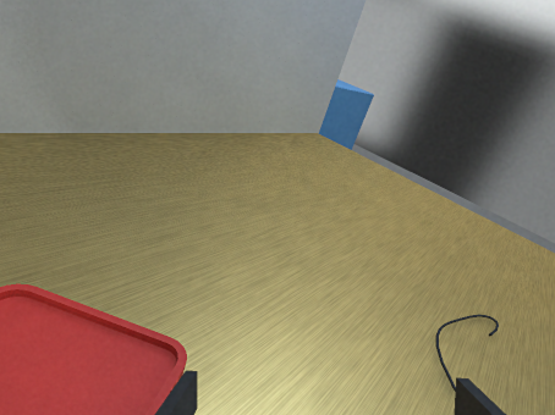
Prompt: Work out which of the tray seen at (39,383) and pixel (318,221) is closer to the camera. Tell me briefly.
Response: The tray seen at (39,383), it seems.

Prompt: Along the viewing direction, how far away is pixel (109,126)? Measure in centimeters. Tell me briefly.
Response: Roughly 73.2 centimeters from the viewpoint.

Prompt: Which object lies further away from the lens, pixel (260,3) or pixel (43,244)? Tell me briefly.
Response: Pixel (260,3) is more distant.

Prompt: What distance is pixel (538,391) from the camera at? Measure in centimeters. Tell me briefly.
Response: Around 40.9 centimeters.

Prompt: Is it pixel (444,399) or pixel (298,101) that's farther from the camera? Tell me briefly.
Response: The farther one is pixel (298,101).

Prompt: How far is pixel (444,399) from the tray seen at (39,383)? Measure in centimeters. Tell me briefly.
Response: Straight line: 38.0 centimeters.

